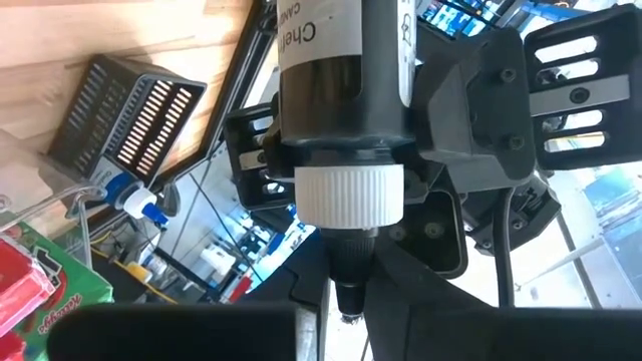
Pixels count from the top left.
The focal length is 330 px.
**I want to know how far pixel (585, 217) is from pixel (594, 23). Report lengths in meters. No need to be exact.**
Looks like 3.74m.

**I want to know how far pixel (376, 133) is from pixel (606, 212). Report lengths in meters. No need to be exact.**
Looks like 3.76m.

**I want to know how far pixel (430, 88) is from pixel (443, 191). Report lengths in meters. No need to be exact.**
Looks like 0.09m.

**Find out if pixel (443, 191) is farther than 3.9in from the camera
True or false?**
True

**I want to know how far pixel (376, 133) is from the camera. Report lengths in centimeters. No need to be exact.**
Pixel (376, 133) sits about 8cm away.

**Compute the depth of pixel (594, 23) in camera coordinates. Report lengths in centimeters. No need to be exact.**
Close to 12cm.

